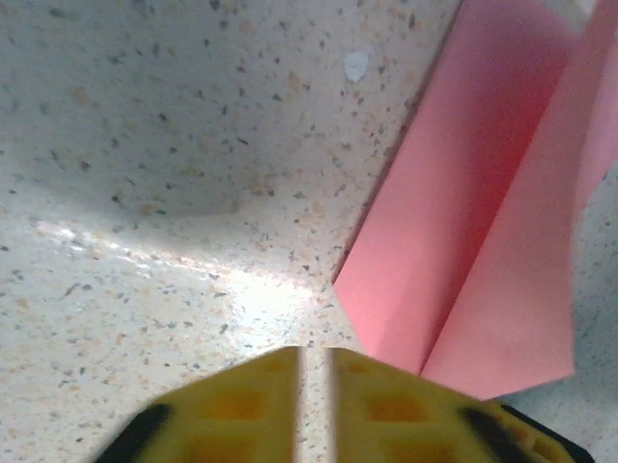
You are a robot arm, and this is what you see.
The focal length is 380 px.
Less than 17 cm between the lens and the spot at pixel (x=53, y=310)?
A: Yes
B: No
A
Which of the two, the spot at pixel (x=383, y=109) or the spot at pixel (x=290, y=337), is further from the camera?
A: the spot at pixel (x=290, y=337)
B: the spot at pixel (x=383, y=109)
A
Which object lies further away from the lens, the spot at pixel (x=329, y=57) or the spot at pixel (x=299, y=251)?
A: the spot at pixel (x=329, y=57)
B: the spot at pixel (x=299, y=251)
B
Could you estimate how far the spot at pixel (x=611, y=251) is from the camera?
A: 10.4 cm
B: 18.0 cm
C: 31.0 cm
B
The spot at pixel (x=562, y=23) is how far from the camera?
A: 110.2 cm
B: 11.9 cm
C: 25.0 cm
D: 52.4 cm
B
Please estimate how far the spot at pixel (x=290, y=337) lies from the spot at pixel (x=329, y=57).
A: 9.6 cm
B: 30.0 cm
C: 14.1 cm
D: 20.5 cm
A
